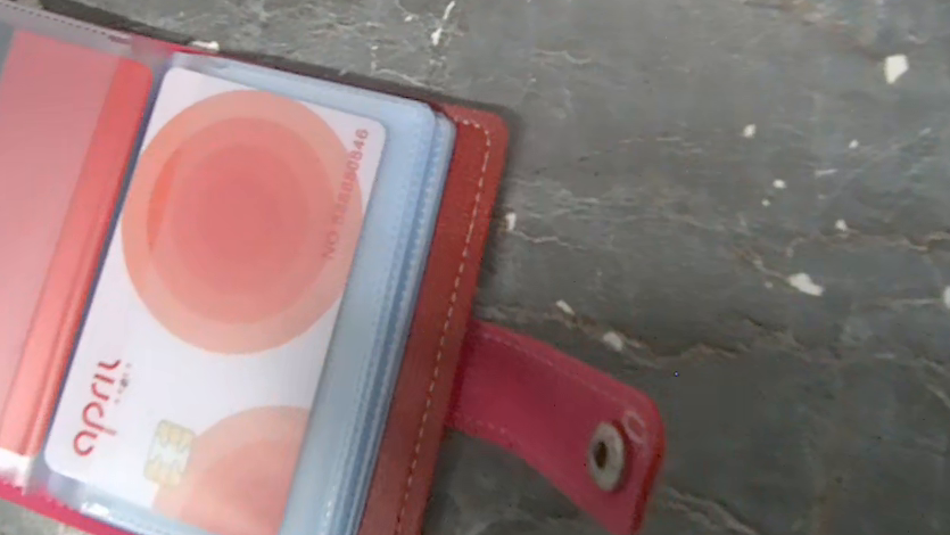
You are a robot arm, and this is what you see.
How wide is the large red-orange circle at pixel x=246, y=203, so I know how far to open the claw in centimetres?

5.2 cm.

how far is the large red-orange circle at pixel x=246, y=203 from the red card holder at pixel x=488, y=383 in real life
Give it in centimetres.

6.2 cm.

what depth is the red card holder at pixel x=488, y=383 at
Give it in centimetres.

15.5 cm.

